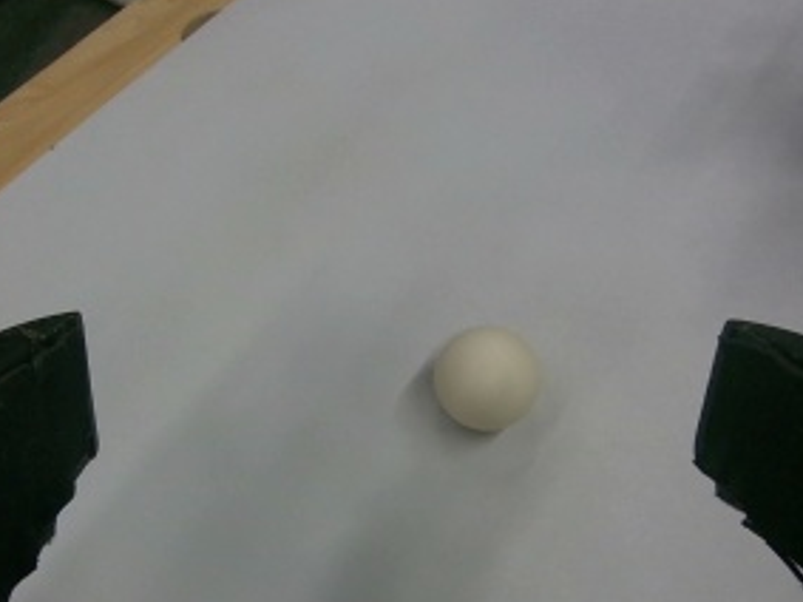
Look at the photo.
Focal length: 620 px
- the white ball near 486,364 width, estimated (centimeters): 4
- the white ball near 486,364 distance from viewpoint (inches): 9
